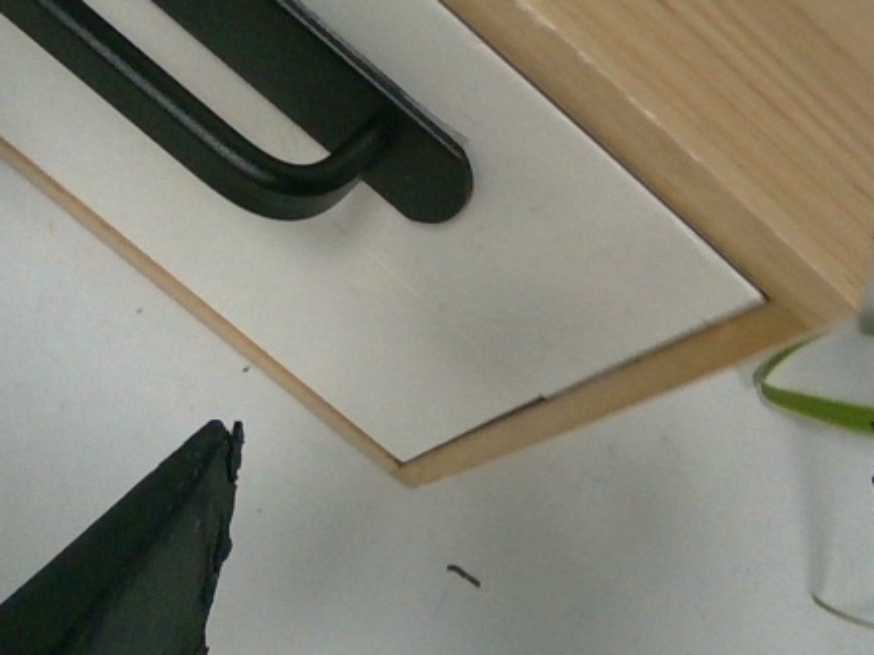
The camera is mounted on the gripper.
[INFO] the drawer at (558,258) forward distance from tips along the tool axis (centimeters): 7.2
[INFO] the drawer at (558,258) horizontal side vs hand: right
